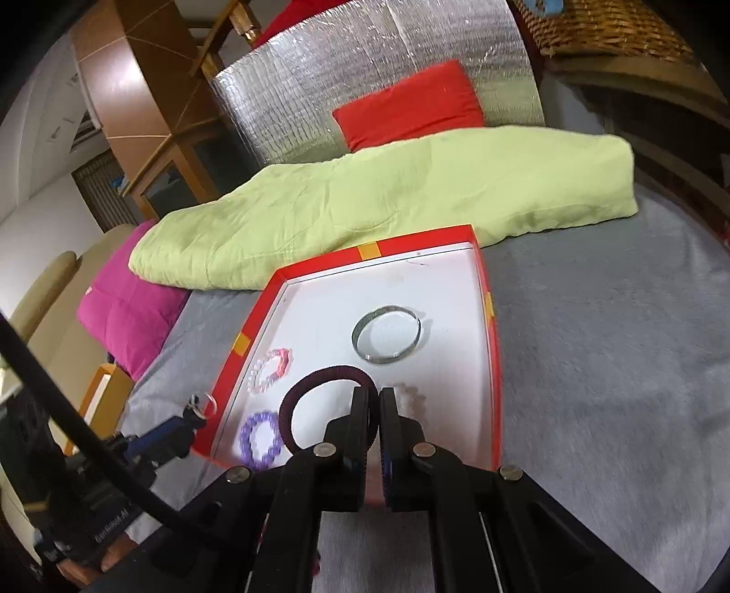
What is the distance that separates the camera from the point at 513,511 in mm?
51

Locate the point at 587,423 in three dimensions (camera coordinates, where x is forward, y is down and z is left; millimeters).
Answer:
(133, 67, -143)

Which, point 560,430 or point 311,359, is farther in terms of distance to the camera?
point 311,359

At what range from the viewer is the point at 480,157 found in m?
0.288

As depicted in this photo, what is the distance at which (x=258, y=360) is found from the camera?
0.298m

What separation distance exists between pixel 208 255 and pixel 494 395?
428 millimetres

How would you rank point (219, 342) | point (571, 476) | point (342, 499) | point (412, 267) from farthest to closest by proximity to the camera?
point (219, 342), point (412, 267), point (571, 476), point (342, 499)

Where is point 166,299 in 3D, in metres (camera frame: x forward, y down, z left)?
(0.480, -0.047, 0.430)

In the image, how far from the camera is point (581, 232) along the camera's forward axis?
25.0 centimetres

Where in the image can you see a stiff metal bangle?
(388,335)

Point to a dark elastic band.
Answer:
[320,388]

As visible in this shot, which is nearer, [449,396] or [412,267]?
[449,396]

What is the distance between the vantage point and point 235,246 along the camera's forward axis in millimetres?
374

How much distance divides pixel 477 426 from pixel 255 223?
1.286 ft

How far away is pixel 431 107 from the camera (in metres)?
0.559

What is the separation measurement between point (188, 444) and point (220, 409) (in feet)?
0.352

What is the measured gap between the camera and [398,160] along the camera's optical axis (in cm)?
34.2

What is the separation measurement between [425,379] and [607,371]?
0.471 feet

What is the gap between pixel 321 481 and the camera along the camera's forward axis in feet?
0.231
